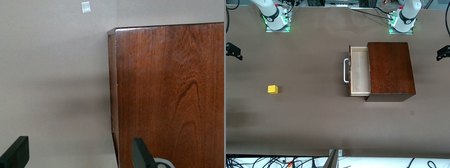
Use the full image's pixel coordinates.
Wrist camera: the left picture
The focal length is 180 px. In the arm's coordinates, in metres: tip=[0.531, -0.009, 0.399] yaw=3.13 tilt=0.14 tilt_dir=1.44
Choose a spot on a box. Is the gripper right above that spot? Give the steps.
Box: pixel (172, 100)
Spot straight below the gripper: (91, 65)
Offset right in the image ≈ 0.172 m
Offset up in the image ≈ -0.039 m
Image right, in the arm's axes = (cos(yaw), sin(yaw)) = (cos(3.13), sin(3.13)) = (-1.000, 0.012)
Image up, in the arm's axes = (-sin(yaw), cos(yaw)) = (-0.012, -1.000)
Move = offset right × image right + offset up × image up = 0.172 × (-1.000, 0.012) + (-0.039) × (-0.012, -1.000) = (-0.172, 0.041) m
New position = tip + move = (0.531, -0.009) + (-0.172, 0.041) = (0.359, 0.032) m
Distance to move = √((-0.172)² + 0.041²) = 0.177 m
Lined up (within 0.02 m)? 0.177 ≥ 0.02, so no
